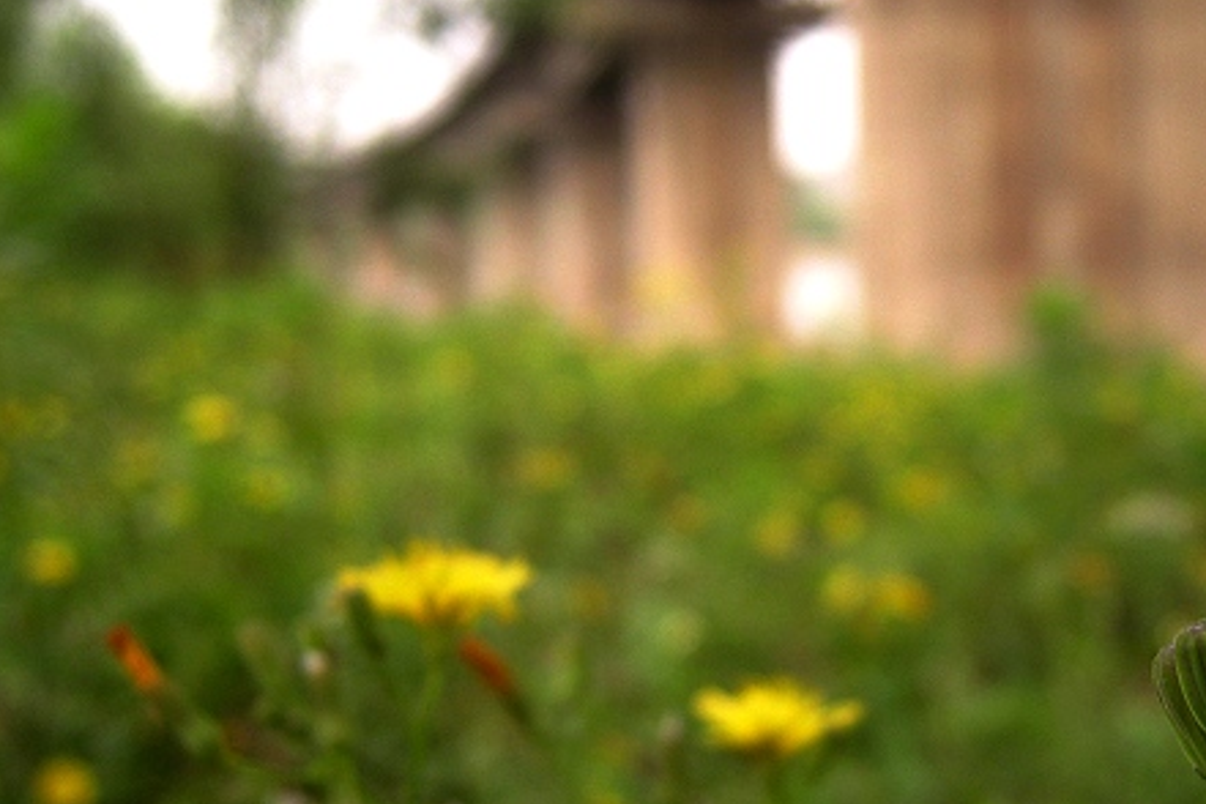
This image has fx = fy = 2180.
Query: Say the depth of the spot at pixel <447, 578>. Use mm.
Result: 327 millimetres
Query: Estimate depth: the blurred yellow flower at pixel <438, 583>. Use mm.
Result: 326 millimetres
